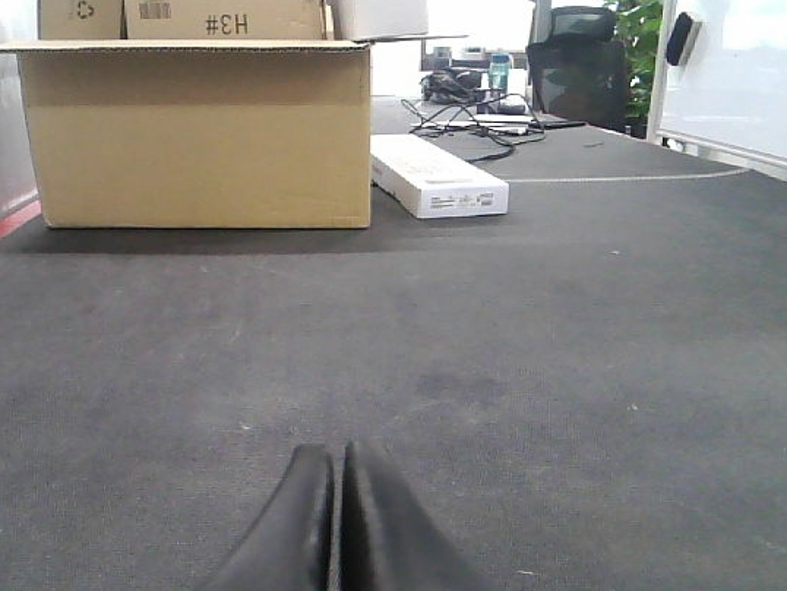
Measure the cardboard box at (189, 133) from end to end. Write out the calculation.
Actual size ≈ 44.2 cm
Edge pixels: (29, 133), (369, 133)
Size in the image = 369 - 29 = 340 px
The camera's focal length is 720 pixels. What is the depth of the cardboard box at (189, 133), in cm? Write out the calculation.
Depth = focal length * actual size / size in the image = 720 * 44.2 / 340 = 93.6 cm
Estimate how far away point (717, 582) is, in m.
0.356
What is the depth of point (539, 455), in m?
0.462
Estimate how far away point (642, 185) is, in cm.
128.0
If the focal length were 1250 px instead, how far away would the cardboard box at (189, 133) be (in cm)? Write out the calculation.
Depth = focal length * actual size / size in the image = 1250 * 44.2 / 340 = 162.5 cm
